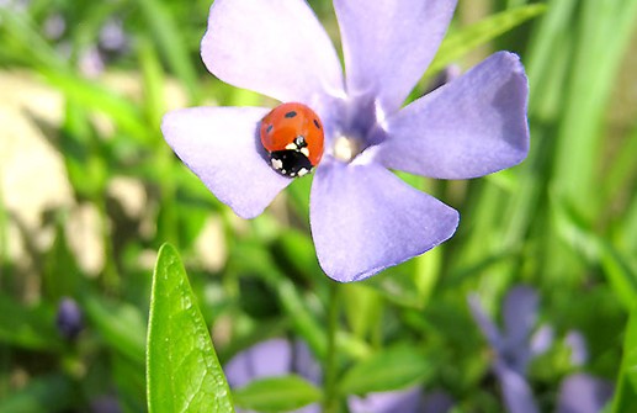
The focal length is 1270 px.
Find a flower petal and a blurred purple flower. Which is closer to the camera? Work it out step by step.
Flower petal: pixel (463, 125), depth ≈ 13.1 cm
Blurred purple flower: pixel (69, 318), depth ≈ 20.5 cm
Comparison: 13.1 < 20.5
Closer: flower petal
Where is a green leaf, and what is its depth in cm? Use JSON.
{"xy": [386, 371], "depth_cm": 17.2}
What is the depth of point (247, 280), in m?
0.241
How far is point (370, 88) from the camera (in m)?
0.142
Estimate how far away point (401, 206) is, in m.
0.129
